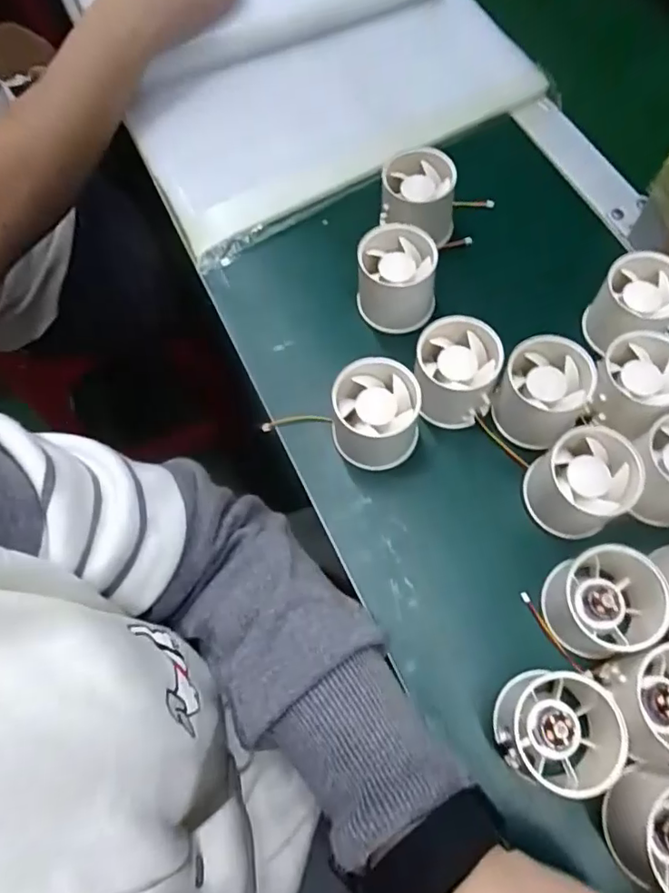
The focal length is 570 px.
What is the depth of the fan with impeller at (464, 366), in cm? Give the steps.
Opposite edges: (458, 315), (458, 430)
Physical size ~ 7.3 cm
Size in pixels = 430 - 315 = 115 px
Distance = focal length * physical size / size in pixels = 570 * 7.3 / 115 = 36.2 cm
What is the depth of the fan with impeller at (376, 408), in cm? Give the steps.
Opposite edges: (375, 357), (375, 472)
Physical size ~ 7.1 cm
Size in pixels = 472 - 357 = 115 px
Distance = focal length * physical size / size in pixels = 570 * 7.1 / 115 = 35.2 cm
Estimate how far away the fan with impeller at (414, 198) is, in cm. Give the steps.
Opposite edges: (437, 148), (437, 248)
Physical size ~ 7.3 cm
Size in pixels = 248 - 148 = 100 px
Distance = focal length * physical size / size in pixels = 570 * 7.3 / 100 = 41.6 cm
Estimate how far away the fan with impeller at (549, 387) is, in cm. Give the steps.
Opposite edges: (566, 338), (522, 449)
Physical size ~ 7.5 cm
Size in pixels = sqrt((566 - 522)**2 + (449 - 338)**2) = 119 px
Distance = focal length * physical size / size in pixels = 570 * 7.5 / 119 = 35.9 cm
